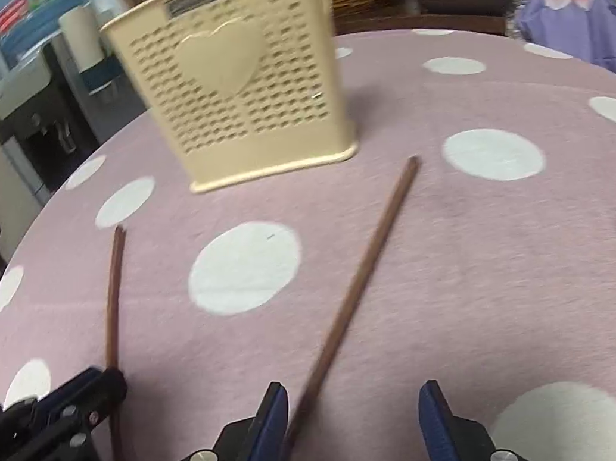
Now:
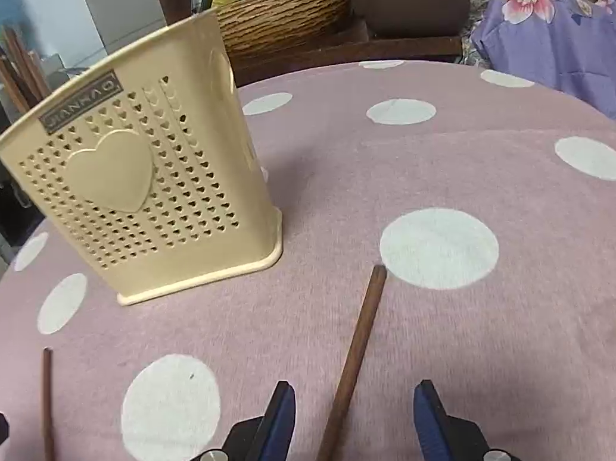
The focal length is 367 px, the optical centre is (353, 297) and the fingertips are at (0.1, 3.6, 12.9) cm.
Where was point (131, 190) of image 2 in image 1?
[235, 74]
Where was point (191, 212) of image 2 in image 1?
[287, 99]
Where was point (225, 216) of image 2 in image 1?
[317, 106]
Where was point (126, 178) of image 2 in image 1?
[233, 63]
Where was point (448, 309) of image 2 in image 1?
[504, 193]
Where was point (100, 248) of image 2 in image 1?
[189, 131]
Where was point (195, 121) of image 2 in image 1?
[307, 20]
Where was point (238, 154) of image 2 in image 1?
[332, 59]
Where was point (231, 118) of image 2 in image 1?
[326, 33]
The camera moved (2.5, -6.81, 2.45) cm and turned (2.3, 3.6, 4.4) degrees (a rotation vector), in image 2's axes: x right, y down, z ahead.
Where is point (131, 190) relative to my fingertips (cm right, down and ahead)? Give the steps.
Same point in image 1: (235, 74)
Lens distortion: too large to triangulate
Estimated depth ~ 16.6 cm
Right of the camera ~ -12.0 cm
Down from the camera ~ -5.8 cm
From the fingertips = (right, down, depth) - fingertips = (-12.0, -5.8, 16.6) - (0.1, 3.6, 12.9) = (-12.1, -9.4, 3.7) cm
If I closed now, would that point be between the fingertips? no
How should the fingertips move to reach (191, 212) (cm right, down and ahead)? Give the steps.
Same point in image 1: (287, 99)
Lens distortion: too large to triangulate
Estimated depth ~ 18.9 cm
Right of the camera ~ -9.1 cm
Down from the camera ~ -4.8 cm
From the fingertips = (right, down, depth) - fingertips = (-9.1, -4.8, 18.9) - (0.1, 3.6, 12.9) = (-9.2, -8.4, 6.0) cm
If I closed now, would that point be between the fingertips? no
